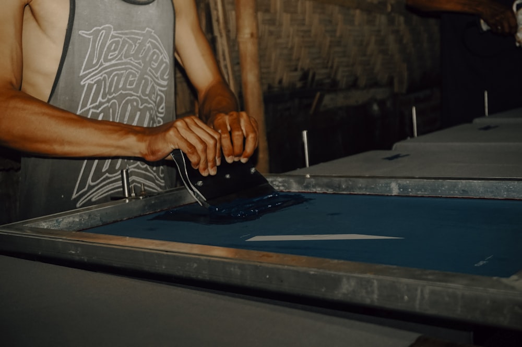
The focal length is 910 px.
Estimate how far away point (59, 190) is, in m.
1.510
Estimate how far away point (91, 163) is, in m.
1.536
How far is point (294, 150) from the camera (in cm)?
250.9
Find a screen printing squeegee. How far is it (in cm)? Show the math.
Pixel: (222, 182)
Endpoints: (180, 175), (274, 190)
Size in pixels = sqrt((274 - 180)**2 + (190 - 175)**2) = 95 px
True size ~ 13.8 cm
Depth = focal length * true size / size in pixels = 910 * 13.8 / 95 = 132.2 cm
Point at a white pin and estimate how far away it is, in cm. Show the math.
Pixel: (305, 147)
Endpoints: (305, 130), (306, 166)
Size in pixels = sqrt((306 - 305)**2 + (166 - 130)**2) = 36 px
True size ~ 7.6 cm
Depth = focal length * true size / size in pixels = 910 * 7.6 / 36 = 192.1 cm
